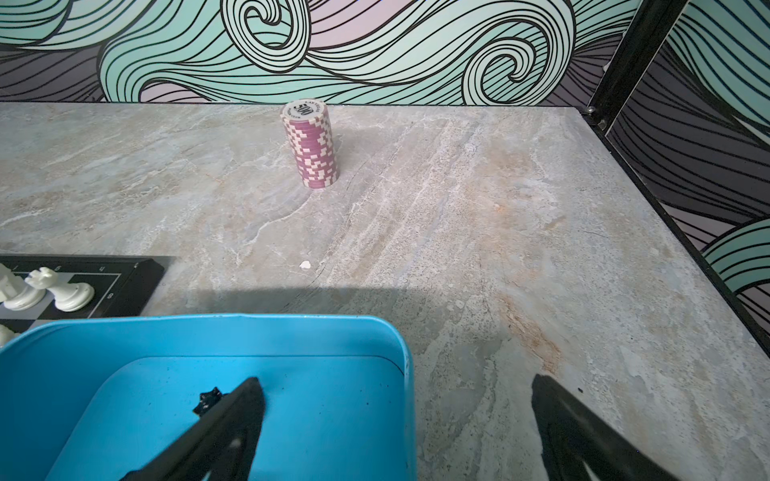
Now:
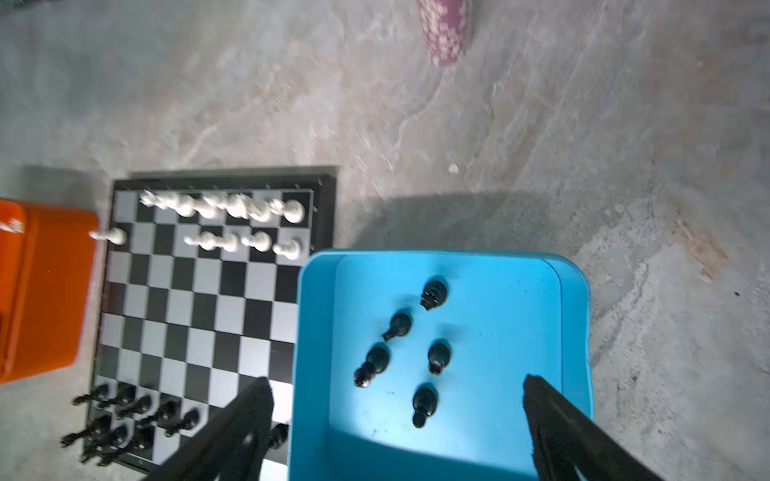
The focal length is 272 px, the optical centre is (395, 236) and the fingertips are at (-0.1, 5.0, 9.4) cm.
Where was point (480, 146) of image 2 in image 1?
[335, 247]
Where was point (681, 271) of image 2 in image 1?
[526, 367]
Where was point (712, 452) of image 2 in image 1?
out of view
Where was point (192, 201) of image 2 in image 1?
out of view
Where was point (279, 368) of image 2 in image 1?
out of view
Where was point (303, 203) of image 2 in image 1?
[97, 286]
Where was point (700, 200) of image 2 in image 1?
[522, 297]
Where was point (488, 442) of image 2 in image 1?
out of view
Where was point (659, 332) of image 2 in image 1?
[524, 451]
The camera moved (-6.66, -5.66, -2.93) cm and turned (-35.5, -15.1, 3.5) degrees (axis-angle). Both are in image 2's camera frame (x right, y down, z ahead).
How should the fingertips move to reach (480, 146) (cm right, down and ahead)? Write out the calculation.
Match in image 1: (335, 247)
Lens distortion: small, but non-square pixels can throw off triangulation
Estimated depth: about 22.5 cm
Right of the camera: about 7.0 cm
Down from the camera: about -7.0 cm
From the fingertips = (right, down, depth) - fingertips = (7.0, -7.0, 22.5) - (-0.1, 5.0, 9.4) = (7.1, -12.0, 13.1) cm
Between the fingers? no
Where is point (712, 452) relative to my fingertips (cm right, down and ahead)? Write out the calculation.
Match in image 1: out of view, so can't triangulate
Estimated depth: about 17.2 cm
Right of the camera: about 20.2 cm
Down from the camera: about 12.9 cm
From the fingertips = (right, down, depth) - fingertips = (20.2, 12.9, 17.2) - (-0.1, 5.0, 9.4) = (20.3, 7.9, 7.8) cm
Between the fingers? no
